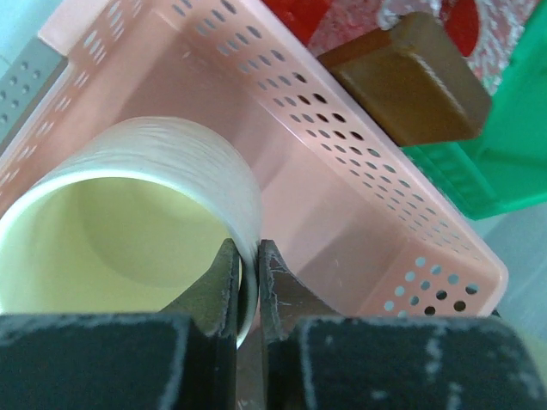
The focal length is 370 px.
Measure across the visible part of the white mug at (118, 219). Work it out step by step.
Real size: about 7.9 cm
Opposite edges: (11, 206), (259, 238)
Size in pixels = sqrt((259 - 11)^2 + (238 - 206)^2) = 250 px
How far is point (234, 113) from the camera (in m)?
0.24
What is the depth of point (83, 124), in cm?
20.9
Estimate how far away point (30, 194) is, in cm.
11.0
